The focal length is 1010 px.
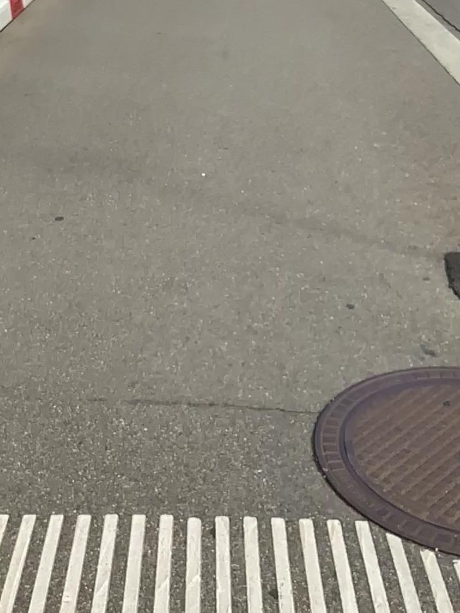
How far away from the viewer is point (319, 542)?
2.13m

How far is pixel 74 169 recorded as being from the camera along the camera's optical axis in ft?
13.9

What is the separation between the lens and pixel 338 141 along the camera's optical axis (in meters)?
4.47

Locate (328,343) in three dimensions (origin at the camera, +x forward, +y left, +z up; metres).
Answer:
(2.87, -0.28, -0.11)

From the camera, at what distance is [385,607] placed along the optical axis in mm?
1959

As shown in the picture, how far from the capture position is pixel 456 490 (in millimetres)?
2288

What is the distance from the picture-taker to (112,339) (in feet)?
9.50

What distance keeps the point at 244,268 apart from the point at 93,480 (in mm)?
1198

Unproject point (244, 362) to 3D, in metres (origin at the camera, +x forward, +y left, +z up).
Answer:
(2.78, -0.04, -0.15)

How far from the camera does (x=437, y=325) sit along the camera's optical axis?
2.96 m

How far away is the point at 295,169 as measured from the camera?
13.7 ft

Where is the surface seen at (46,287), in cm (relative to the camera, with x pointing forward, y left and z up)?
(320, 59, 6)

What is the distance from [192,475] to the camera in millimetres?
2327
